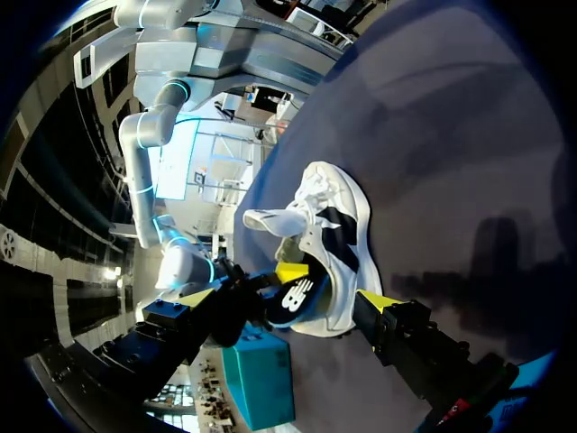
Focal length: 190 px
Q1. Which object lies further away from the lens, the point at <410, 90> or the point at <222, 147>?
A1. The point at <222, 147> is more distant.

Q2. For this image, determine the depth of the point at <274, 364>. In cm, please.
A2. Approximately 39.4 centimetres.

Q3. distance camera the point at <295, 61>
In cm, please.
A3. The depth is 56.3 centimetres.

